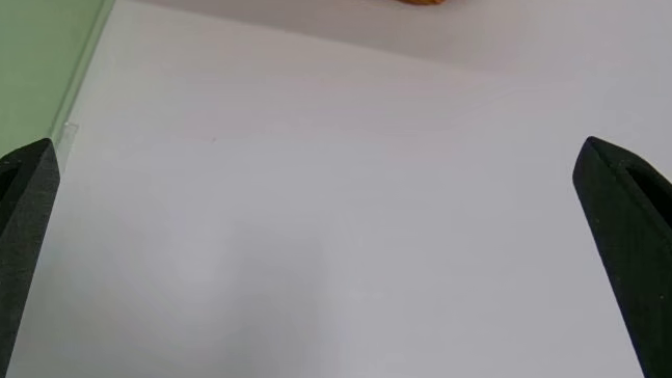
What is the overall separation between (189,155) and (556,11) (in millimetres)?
243

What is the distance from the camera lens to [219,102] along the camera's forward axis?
32.7cm

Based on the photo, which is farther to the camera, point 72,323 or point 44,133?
point 44,133

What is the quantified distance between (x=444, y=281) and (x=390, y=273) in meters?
0.03

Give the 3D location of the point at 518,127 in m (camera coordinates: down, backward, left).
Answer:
(-0.032, -0.362, -0.093)

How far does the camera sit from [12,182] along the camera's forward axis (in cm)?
9.9

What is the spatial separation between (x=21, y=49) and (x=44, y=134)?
0.05m

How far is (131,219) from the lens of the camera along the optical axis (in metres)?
0.28

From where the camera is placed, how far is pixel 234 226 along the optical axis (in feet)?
0.97

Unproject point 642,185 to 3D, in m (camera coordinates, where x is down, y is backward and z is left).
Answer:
(-0.001, -0.111, -0.047)

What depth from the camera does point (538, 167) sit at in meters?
0.35

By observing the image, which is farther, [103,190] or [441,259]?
[441,259]

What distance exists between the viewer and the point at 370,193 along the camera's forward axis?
1.050 ft

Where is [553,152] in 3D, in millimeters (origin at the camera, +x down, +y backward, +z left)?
(-19, -359, -109)

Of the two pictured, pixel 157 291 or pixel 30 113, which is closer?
pixel 157 291

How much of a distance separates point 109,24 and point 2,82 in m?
0.06

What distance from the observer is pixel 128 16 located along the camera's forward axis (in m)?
0.34

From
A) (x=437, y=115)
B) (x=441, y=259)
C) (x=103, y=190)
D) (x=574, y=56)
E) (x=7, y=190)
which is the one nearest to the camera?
(x=7, y=190)

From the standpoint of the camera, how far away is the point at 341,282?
293mm

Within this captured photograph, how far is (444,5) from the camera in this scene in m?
0.40

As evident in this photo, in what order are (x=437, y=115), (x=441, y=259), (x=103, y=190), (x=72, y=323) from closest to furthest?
(x=72, y=323) < (x=103, y=190) < (x=441, y=259) < (x=437, y=115)

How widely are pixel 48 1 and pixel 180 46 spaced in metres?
0.07

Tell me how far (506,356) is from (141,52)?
0.22 metres
